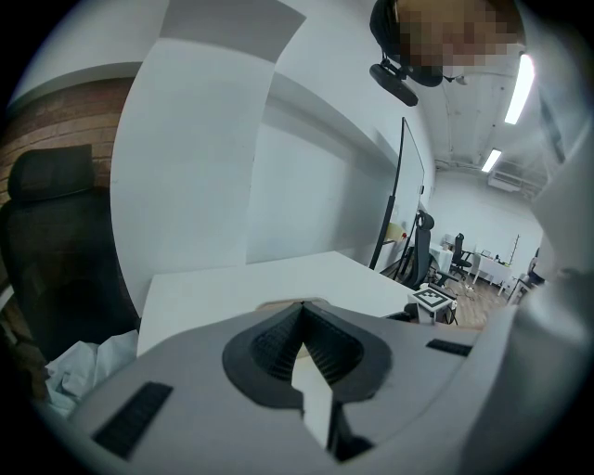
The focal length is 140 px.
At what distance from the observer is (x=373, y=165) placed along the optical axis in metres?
1.05

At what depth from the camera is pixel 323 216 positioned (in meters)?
0.89

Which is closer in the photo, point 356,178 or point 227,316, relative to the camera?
point 227,316

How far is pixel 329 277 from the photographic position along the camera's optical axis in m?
0.49

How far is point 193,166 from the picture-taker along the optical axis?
29.2cm

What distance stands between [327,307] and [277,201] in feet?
2.04

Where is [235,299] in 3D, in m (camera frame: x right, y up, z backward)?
(-0.154, -0.156, -0.308)

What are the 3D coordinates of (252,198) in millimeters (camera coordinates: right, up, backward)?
(-201, 166, -590)

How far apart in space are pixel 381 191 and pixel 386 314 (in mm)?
1308

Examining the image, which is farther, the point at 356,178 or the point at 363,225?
the point at 363,225

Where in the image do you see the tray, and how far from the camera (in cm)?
[270,303], 26.1 cm

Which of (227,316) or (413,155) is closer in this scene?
(227,316)

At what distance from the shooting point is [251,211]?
60.5 centimetres

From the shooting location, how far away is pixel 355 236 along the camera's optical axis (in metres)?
1.20

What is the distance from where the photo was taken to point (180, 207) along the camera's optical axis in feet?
0.99

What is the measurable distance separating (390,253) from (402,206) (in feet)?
4.79

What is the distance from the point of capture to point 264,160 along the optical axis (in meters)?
0.57

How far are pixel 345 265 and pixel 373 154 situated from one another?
908mm
